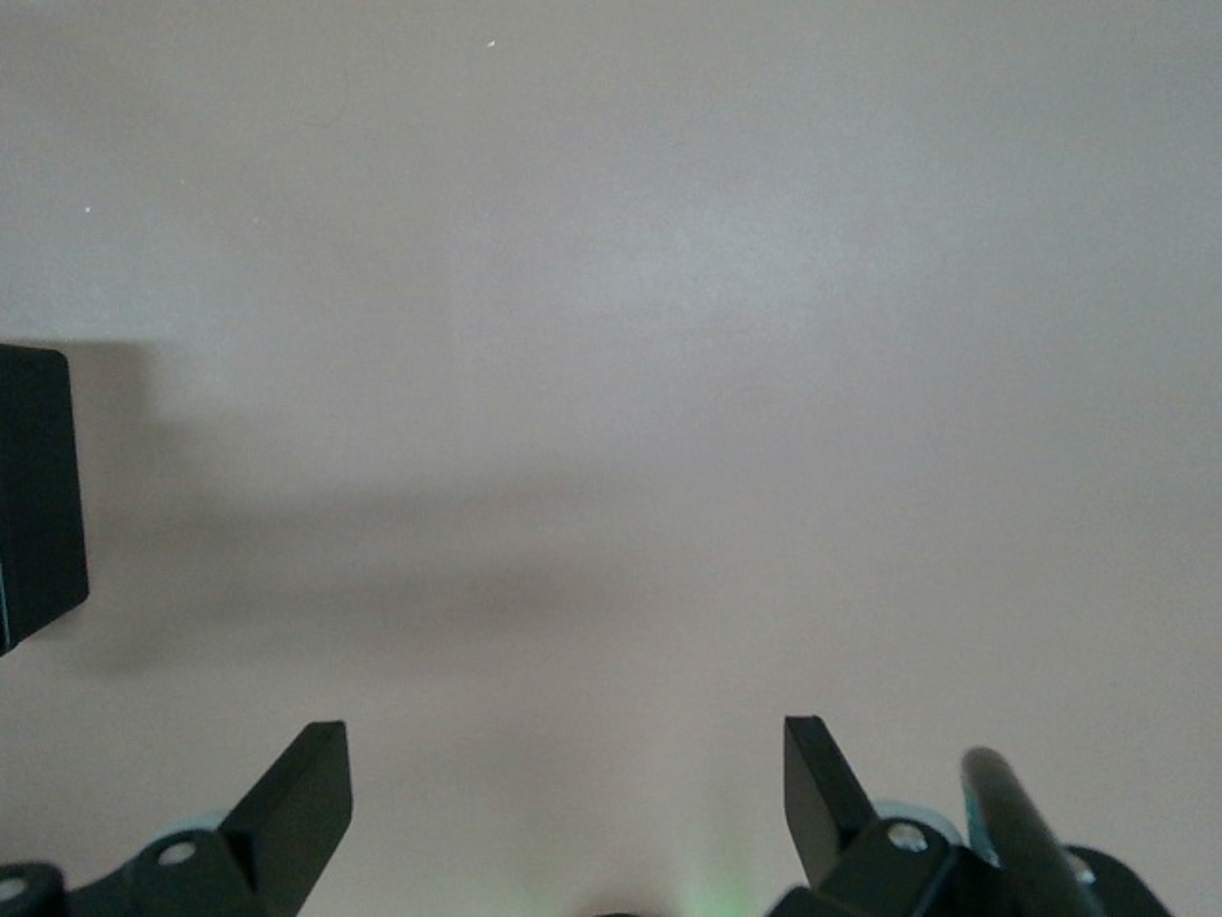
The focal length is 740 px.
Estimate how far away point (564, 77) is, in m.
0.59
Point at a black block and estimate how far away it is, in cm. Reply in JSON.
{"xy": [44, 574], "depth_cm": 57.4}
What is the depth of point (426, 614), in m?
0.66
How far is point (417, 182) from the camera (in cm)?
60.6
